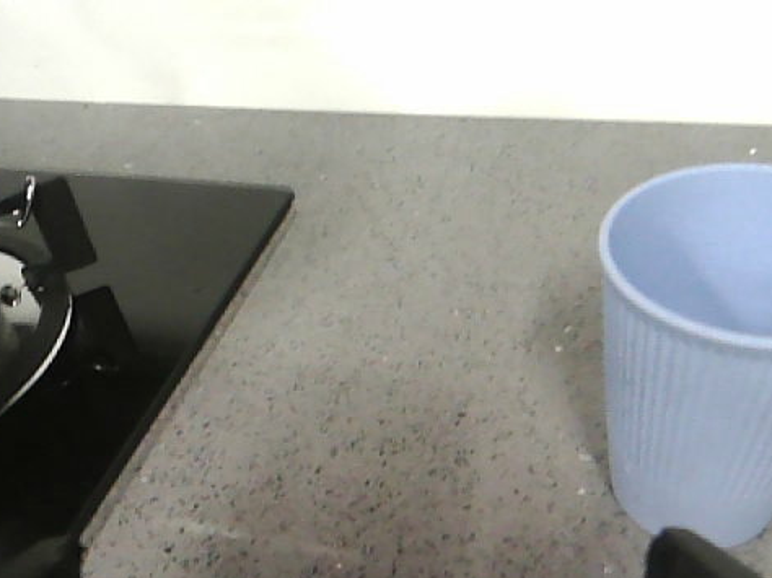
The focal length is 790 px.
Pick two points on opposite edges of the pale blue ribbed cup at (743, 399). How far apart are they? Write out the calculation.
Actual size: about 12.4 cm
Edges: (743, 163), (743, 542)
Size in the image = 542 - 163 = 379 px
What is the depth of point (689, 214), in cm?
25.3
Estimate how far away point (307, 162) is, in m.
0.499
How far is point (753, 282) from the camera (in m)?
0.263
